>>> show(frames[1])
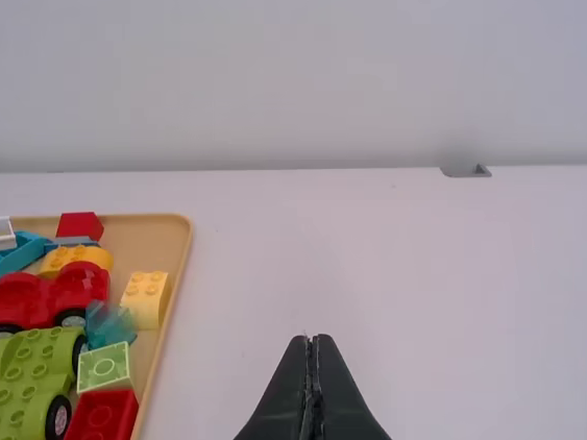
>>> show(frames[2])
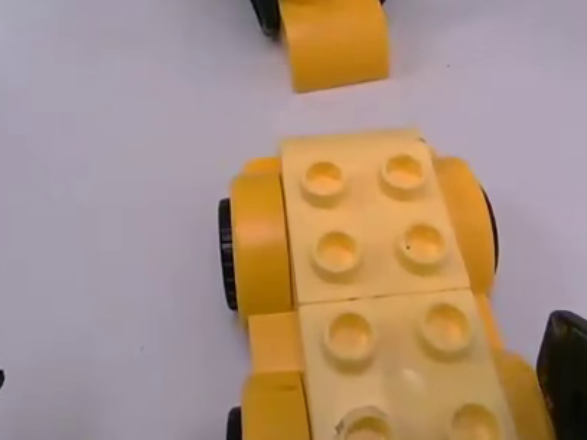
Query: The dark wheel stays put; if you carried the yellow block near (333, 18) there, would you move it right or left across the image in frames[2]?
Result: left
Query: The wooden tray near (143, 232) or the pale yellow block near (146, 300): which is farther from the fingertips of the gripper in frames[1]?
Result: the wooden tray
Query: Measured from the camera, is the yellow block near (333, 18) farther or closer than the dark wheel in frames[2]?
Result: farther
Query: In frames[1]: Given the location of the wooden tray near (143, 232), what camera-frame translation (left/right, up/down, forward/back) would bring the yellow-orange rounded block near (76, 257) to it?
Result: right 33 mm, up 19 mm, forward 70 mm
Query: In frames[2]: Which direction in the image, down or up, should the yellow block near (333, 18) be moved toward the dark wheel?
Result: down
